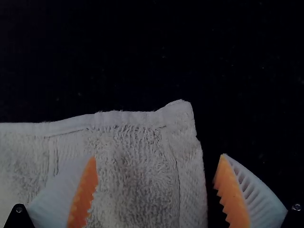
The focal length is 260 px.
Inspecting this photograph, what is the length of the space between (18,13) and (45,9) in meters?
0.04

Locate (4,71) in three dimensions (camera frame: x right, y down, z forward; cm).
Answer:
(-13.1, -4.1, 18.8)

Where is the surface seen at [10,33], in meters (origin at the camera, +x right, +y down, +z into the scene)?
(-0.139, -0.081, 0.201)

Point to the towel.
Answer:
(128, 166)

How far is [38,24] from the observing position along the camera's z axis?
19.1cm

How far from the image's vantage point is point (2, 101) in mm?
183

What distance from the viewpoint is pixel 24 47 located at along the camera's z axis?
0.620 feet

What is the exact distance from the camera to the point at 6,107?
0.586 ft

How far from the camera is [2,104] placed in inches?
7.17

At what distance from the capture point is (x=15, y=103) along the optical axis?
0.18 metres

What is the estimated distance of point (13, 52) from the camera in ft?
0.63

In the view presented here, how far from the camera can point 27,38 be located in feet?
0.63
